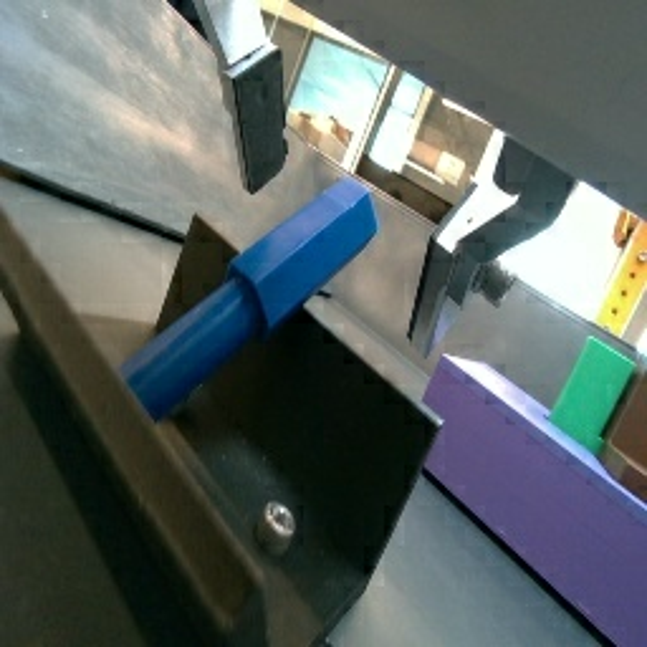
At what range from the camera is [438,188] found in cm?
177.3

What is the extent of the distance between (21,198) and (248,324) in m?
0.196

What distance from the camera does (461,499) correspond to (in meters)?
0.224

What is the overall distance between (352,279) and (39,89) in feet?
1.370

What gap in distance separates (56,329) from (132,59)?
0.345 metres

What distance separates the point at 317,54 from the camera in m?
2.127

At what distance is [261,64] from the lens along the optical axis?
0.139 m

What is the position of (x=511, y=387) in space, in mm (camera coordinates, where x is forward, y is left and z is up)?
(352, -175, -44)

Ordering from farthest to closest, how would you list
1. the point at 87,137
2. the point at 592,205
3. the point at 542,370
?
the point at 592,205 → the point at 542,370 → the point at 87,137

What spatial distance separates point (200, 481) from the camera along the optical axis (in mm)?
111

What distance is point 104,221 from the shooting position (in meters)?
0.280

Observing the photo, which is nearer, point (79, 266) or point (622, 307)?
point (79, 266)

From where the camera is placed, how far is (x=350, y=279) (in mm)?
598

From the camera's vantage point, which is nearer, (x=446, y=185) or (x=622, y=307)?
(x=622, y=307)

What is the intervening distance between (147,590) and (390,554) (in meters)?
0.095

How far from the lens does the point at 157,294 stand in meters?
0.230

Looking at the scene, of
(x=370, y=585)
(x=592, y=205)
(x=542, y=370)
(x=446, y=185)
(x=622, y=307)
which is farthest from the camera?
(x=446, y=185)

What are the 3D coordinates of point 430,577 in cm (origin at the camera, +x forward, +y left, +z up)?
(15.4, -4.5, -7.5)

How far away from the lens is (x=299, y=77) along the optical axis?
2.160m

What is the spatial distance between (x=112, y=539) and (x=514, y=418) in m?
0.198

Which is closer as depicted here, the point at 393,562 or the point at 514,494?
the point at 393,562

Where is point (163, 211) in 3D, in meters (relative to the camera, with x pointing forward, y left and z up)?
(0.336, 0.131, 0.072)

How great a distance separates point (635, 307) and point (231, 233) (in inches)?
21.10
